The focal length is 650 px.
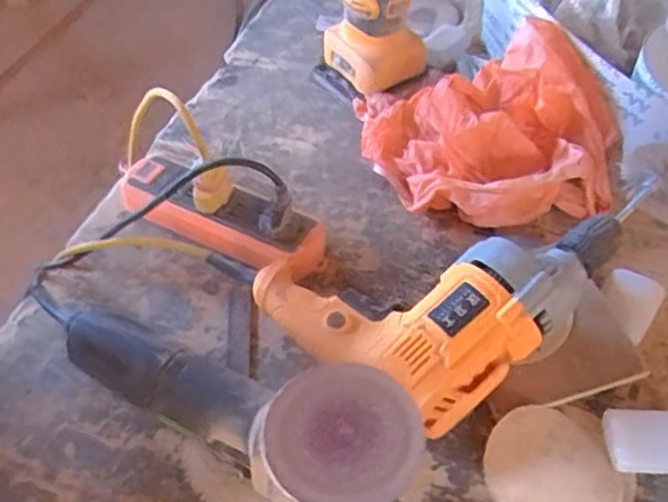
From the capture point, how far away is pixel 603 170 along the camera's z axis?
0.622 m

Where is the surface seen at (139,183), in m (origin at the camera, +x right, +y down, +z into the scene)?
(-0.183, -0.064, 0.613)

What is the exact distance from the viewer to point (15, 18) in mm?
2145

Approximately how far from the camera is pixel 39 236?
1.599 m

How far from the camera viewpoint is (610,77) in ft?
1.948

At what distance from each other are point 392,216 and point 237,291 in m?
0.168

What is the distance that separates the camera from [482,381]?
1.520 ft

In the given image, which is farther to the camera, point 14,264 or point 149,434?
point 14,264

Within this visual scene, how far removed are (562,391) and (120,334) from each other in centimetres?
33.5

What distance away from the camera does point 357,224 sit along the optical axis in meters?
0.630

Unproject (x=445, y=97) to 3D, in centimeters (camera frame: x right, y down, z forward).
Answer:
(10.3, -14.2, 60.4)

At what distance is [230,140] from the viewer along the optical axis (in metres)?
0.706

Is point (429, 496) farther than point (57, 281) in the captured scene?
No

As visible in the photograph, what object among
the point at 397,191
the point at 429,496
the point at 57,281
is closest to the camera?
the point at 429,496

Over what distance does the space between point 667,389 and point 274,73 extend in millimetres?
537

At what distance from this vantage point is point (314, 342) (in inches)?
19.88

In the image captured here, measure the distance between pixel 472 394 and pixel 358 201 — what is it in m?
0.248

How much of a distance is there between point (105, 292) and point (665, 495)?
0.471m

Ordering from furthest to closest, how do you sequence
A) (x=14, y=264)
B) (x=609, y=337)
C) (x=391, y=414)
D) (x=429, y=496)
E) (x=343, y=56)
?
(x=14, y=264), (x=343, y=56), (x=609, y=337), (x=429, y=496), (x=391, y=414)

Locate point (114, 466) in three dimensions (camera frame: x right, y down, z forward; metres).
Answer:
(-0.161, 0.158, 0.479)

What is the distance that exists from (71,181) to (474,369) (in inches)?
57.36

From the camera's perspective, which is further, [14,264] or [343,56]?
[14,264]

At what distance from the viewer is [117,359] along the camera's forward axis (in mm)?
472
